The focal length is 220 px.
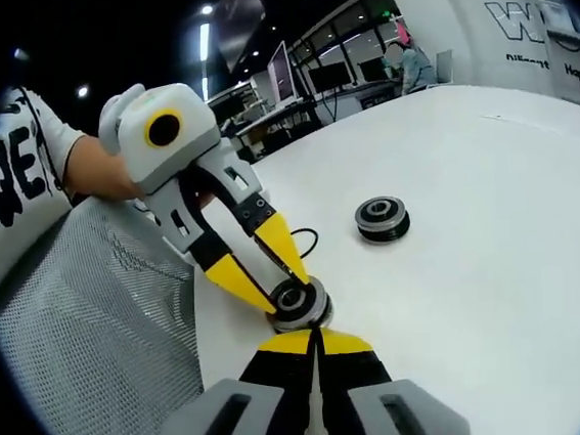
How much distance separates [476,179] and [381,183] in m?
0.110

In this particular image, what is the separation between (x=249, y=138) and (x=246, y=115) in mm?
458

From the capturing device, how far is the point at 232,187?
143mm

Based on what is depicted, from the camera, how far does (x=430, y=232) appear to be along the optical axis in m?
0.139

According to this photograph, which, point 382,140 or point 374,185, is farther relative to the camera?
point 382,140

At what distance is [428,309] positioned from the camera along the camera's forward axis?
0.313ft

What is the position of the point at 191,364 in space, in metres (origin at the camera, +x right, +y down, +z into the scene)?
(-0.096, 0.134, 0.152)

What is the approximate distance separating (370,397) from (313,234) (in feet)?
0.548

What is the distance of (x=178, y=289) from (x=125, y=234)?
10.2 centimetres

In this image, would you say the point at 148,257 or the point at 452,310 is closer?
the point at 452,310

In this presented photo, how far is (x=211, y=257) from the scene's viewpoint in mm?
128

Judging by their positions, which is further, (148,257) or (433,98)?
(433,98)

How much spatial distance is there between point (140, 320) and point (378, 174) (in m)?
0.309

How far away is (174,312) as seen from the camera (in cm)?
19.3

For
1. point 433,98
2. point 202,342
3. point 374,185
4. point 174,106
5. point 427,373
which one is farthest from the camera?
point 433,98

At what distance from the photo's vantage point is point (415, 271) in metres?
0.120

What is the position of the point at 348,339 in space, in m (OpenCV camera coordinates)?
(0.026, 0.055, 0.085)

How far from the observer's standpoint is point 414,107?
0.473 metres

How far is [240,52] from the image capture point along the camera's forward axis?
0.674m

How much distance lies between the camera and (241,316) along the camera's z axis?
15.8cm

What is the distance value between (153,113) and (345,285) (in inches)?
6.26

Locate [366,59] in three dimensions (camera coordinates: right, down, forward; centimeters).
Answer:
(121.6, -271.4, 279.8)

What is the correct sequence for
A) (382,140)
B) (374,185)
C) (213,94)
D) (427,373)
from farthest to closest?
(213,94) > (382,140) > (374,185) > (427,373)
